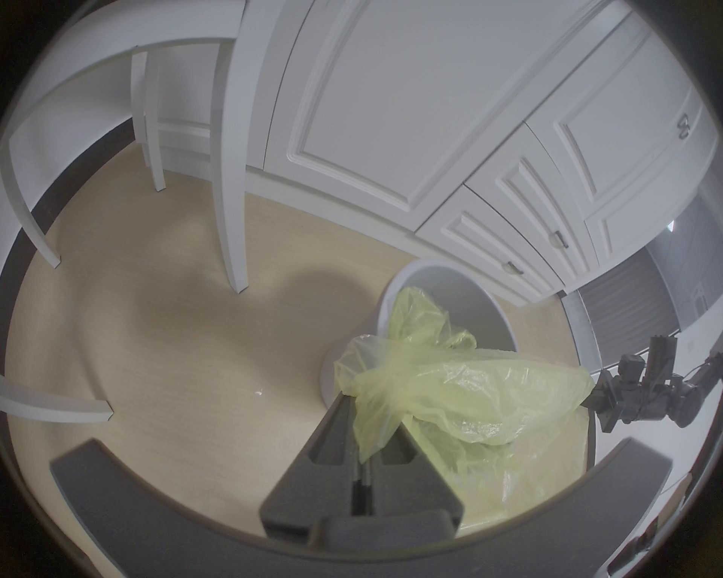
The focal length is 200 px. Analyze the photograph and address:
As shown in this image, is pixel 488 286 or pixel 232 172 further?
pixel 488 286

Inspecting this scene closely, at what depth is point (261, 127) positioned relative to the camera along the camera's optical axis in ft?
0.931

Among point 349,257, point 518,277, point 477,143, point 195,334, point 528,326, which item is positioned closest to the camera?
point 195,334

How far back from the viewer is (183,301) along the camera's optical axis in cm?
26.5

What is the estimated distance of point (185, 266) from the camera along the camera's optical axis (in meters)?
0.288

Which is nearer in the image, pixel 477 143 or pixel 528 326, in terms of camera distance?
pixel 477 143

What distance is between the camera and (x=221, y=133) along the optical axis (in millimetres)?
102

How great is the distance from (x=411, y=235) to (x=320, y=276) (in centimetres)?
27.8

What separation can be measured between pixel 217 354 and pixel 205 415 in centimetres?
9.9

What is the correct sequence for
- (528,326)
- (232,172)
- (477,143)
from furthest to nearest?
1. (528,326)
2. (477,143)
3. (232,172)

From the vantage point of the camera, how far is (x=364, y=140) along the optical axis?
1.022 feet

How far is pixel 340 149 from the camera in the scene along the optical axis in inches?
13.04

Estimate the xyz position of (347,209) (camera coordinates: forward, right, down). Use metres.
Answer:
(0.468, -0.034, -0.200)

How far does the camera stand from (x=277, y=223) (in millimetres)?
428

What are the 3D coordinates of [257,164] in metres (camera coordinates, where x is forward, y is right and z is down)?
(0.353, -0.229, -0.275)

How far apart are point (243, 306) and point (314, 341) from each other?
0.143 meters

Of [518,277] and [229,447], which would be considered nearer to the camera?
[229,447]

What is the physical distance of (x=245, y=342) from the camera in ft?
0.954

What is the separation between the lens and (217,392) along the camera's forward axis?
0.236 metres

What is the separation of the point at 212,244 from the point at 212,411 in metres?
0.307

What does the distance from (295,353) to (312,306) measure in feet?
0.325

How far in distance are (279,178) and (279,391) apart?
438mm

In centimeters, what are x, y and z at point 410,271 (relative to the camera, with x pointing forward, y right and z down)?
(17.7, 4.5, -1.7)
